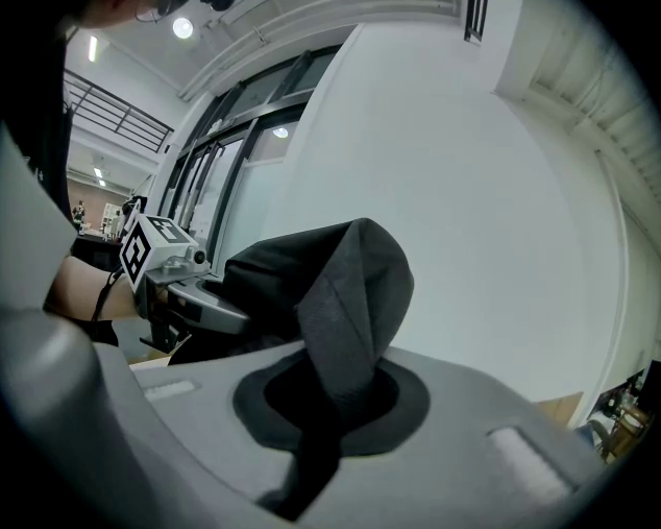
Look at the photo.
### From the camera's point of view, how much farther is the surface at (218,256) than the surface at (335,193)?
I'd say 65.2 centimetres.

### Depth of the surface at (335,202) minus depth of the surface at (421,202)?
10.6 centimetres, approximately.

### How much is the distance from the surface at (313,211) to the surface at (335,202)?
Around 9.7 centimetres, point to point.

